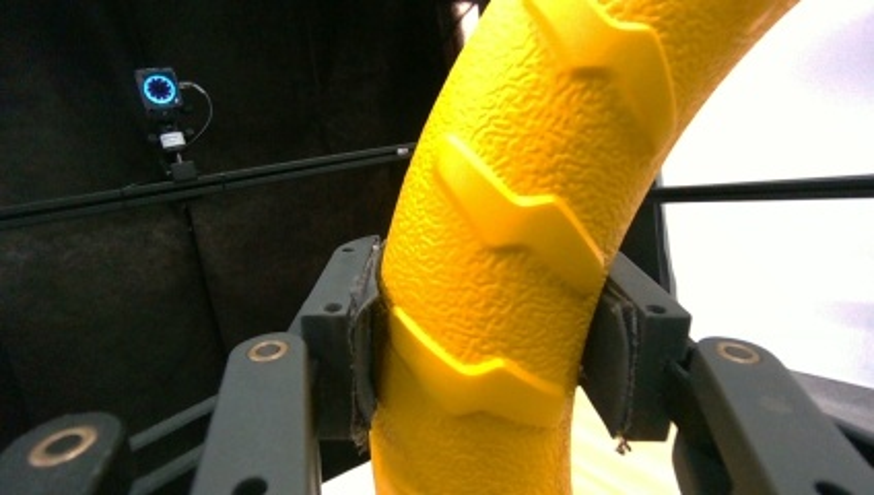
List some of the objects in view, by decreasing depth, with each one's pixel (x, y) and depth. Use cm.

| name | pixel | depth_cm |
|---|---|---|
| black motion capture camera | [159, 89] | 90.3 |
| black metal rail | [130, 196] | 88.5 |
| black metal rail | [846, 186] | 82.9 |

